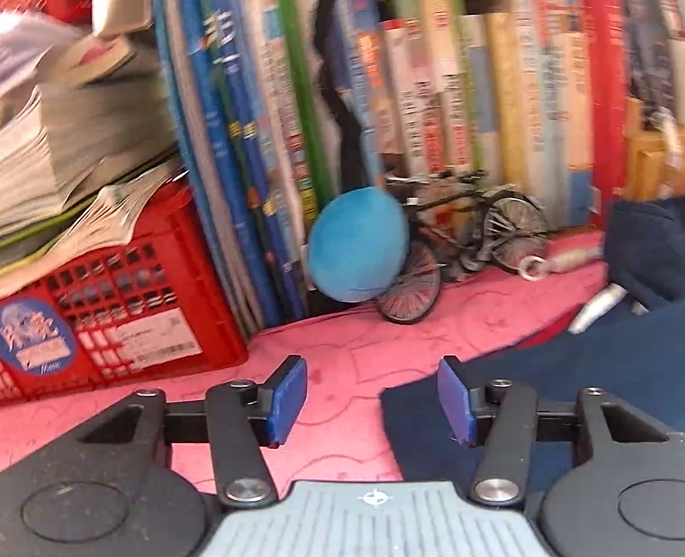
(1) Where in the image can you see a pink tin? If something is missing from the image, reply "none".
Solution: none
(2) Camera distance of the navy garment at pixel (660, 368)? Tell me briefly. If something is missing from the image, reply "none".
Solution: 159 mm from the camera.
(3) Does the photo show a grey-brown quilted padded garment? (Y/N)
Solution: N.
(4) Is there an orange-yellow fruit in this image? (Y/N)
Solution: N.
